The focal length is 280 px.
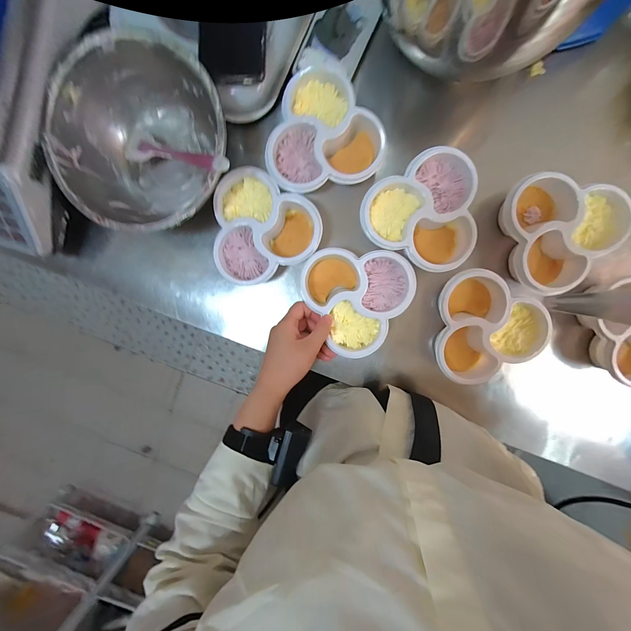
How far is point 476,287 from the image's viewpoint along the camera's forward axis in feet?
1.197

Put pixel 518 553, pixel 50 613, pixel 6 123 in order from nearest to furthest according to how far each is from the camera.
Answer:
pixel 518 553
pixel 6 123
pixel 50 613

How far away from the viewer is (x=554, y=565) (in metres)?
0.145

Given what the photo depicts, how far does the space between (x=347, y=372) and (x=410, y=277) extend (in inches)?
6.41

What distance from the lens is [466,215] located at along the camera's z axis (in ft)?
1.089

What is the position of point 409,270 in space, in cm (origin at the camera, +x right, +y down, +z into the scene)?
(11.7, -5.6, 34.4)

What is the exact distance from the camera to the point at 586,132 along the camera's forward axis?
0.396m

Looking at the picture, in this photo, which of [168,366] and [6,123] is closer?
[6,123]

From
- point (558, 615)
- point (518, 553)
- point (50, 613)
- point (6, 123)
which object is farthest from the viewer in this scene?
point (50, 613)

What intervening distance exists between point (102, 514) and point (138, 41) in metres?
1.666

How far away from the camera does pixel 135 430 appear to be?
1.255 metres

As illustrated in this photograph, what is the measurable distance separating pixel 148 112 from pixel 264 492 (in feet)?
1.673

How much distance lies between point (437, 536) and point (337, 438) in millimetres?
165

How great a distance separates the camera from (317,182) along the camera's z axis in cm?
34.2

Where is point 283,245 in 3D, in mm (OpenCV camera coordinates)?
(-44, -96, 377)

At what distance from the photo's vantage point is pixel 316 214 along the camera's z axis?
343 millimetres

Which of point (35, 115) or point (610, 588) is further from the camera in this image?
point (35, 115)

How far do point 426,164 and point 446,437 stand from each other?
32.6 centimetres

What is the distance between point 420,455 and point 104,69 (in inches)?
22.21

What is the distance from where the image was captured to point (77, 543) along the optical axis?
1.135 meters

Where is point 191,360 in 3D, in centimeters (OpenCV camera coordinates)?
(-53.7, 19.6, 119.7)

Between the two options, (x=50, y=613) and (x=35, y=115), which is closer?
(x=35, y=115)

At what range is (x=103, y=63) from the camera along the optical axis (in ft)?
1.051
